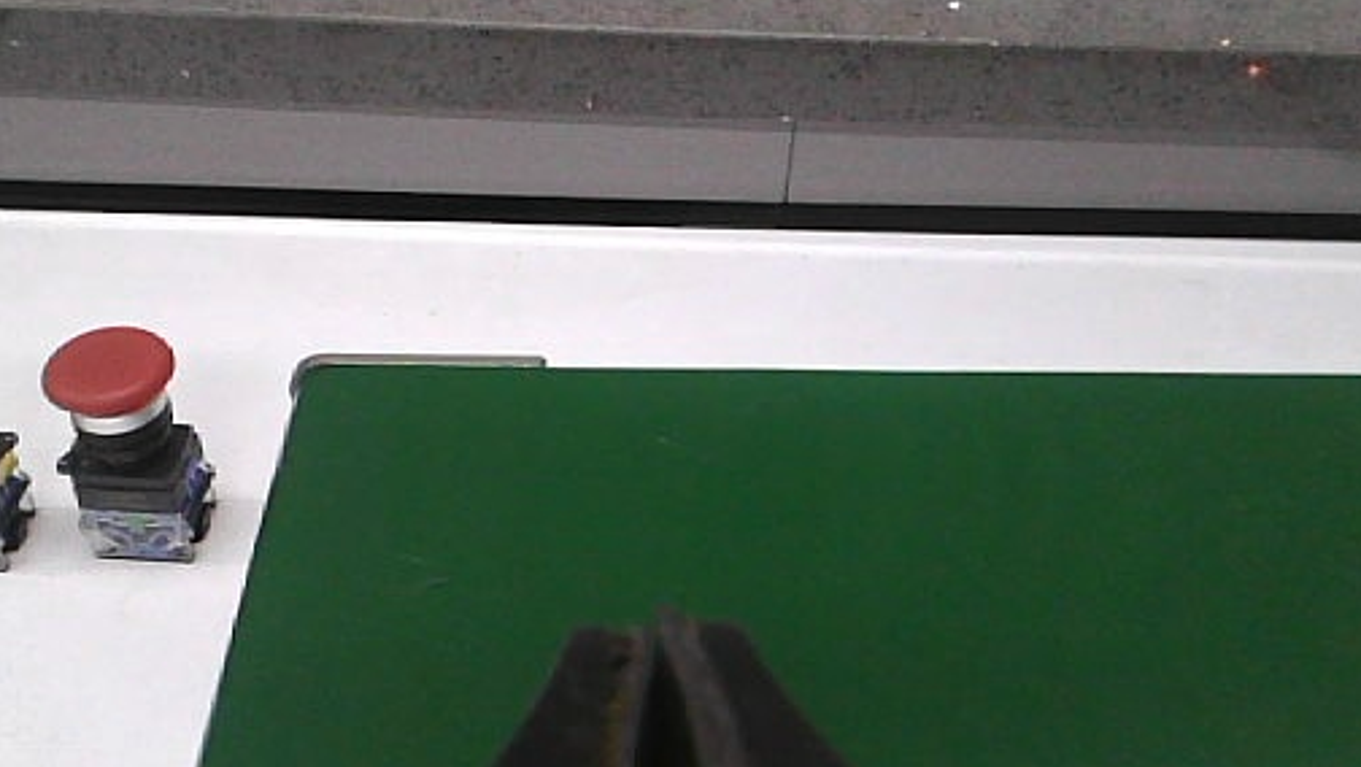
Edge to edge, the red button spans 1.5 in.
